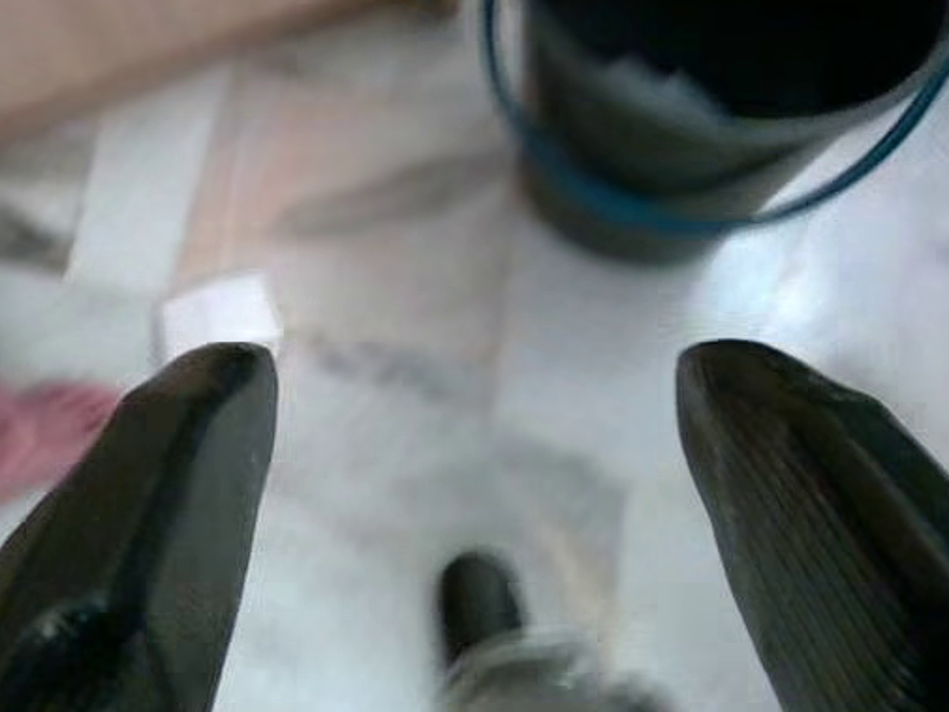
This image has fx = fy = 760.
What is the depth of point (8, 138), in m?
0.769
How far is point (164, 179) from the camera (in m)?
0.767
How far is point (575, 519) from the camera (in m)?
0.636
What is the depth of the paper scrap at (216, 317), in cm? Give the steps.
Actual size: about 11.2 cm
Edges: (158, 320), (278, 314)
Size in pixels = sqrt((278 - 158)^2 + (320 - 314)^2) = 120 px
Depth = focal length * actual size / size in pixels = 760 * 11.2 / 120 = 70.9 cm
